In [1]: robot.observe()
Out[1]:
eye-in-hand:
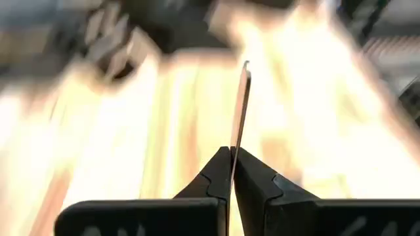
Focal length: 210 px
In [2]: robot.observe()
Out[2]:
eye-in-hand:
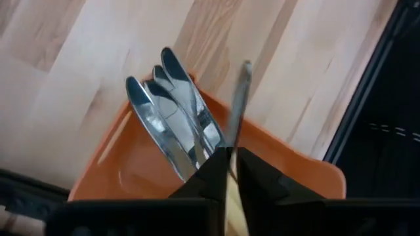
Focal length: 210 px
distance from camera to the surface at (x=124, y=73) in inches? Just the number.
8.4
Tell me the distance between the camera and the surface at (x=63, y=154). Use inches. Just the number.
8.2
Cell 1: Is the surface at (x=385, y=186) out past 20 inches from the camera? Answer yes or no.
no
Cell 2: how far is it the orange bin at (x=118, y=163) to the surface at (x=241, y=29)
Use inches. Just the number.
7.7
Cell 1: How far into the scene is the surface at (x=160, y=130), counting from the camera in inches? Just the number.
13.9
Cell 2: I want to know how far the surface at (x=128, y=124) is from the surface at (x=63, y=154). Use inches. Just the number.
2.7
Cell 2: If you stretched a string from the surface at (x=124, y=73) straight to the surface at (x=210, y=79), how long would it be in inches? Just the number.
3.5
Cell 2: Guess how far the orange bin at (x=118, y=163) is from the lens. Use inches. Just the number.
8.6
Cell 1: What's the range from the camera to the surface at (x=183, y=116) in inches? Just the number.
14.6
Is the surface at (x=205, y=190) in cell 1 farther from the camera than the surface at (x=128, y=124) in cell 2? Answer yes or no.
no
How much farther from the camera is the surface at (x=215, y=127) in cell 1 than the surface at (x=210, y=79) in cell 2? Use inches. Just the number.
4.6
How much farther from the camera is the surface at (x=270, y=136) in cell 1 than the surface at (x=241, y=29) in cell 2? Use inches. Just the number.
3.8
